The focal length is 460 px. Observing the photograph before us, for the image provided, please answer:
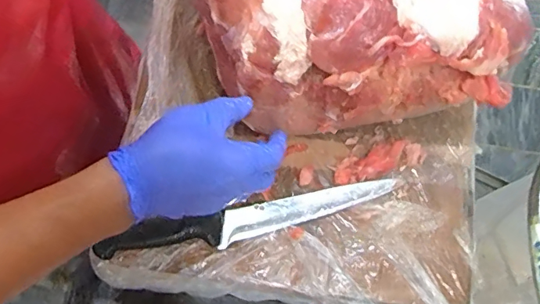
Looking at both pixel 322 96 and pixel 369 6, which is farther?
pixel 322 96

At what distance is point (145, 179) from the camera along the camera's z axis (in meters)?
0.341

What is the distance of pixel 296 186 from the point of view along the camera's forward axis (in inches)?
20.26

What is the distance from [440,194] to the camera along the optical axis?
50.6cm

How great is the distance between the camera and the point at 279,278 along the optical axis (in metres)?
0.482

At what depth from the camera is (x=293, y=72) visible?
405 millimetres

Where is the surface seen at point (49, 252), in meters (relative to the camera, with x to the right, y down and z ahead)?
(-0.146, 0.067, 0.307)

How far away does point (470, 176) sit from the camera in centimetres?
51.4

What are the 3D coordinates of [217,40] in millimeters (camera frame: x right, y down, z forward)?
(-52, -110, 454)

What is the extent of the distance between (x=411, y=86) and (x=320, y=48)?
0.111m

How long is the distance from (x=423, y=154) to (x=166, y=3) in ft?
1.192

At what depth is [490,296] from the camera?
63.0cm

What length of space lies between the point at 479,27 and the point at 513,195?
13.01 inches

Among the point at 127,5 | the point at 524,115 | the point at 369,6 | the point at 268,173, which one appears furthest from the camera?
the point at 127,5

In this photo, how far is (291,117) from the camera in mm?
440

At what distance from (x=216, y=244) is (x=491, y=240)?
14.69 inches

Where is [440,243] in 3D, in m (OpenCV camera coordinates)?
(0.181, 0.097, 0.492)

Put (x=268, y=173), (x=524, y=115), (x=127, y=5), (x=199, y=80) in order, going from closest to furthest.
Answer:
(x=268, y=173), (x=199, y=80), (x=524, y=115), (x=127, y=5)

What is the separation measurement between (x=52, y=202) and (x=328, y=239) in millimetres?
285

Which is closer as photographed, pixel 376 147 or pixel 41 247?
pixel 41 247

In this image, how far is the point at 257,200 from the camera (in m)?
0.509

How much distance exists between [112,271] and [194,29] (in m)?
0.301

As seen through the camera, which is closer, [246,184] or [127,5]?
[246,184]
